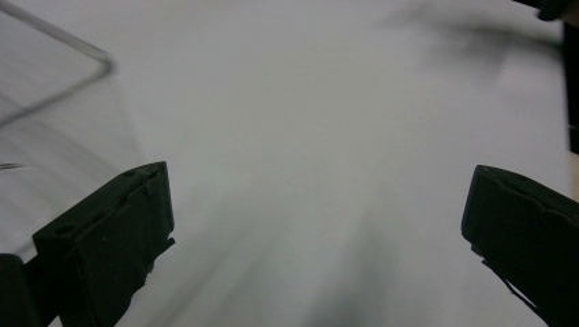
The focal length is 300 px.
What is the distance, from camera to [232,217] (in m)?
0.149

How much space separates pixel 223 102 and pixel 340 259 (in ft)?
0.429

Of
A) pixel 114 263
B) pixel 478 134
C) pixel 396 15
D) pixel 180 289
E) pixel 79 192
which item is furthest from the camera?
pixel 396 15

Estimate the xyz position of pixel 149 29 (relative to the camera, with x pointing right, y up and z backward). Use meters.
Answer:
(-0.125, 0.120, -0.263)

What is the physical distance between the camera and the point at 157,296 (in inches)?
4.74

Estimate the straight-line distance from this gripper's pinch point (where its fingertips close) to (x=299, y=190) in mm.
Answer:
52

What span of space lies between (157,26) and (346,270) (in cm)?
26.3

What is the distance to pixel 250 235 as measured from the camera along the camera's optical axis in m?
0.144

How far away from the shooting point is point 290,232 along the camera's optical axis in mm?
147

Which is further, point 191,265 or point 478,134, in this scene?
point 478,134

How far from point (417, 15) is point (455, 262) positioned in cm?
32.7

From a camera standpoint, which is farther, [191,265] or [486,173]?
[191,265]

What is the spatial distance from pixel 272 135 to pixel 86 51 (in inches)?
6.55

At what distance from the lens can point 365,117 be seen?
216 millimetres

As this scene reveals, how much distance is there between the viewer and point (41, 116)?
0.582ft

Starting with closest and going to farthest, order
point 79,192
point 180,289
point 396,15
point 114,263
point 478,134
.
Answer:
point 114,263, point 180,289, point 79,192, point 478,134, point 396,15

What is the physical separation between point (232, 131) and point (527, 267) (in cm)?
15.9

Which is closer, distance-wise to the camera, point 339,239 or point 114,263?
point 114,263

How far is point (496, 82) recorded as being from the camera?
0.909 feet

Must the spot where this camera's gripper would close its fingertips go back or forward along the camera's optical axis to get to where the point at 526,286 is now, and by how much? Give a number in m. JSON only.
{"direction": "back", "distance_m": 0.045}

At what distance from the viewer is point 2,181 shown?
14.6 cm

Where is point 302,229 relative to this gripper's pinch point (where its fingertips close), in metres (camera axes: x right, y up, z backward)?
(-0.003, -0.026, -0.036)

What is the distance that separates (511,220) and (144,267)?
3.57 inches

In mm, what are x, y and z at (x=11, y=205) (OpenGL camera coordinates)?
(-131, -19, -138)

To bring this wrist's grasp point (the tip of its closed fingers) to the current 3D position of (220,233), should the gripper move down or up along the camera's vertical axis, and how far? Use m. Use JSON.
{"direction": "down", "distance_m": 0.026}

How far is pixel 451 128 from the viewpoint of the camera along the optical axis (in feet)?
0.726

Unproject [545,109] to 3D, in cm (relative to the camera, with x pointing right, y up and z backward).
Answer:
(22.2, 4.7, -25.5)
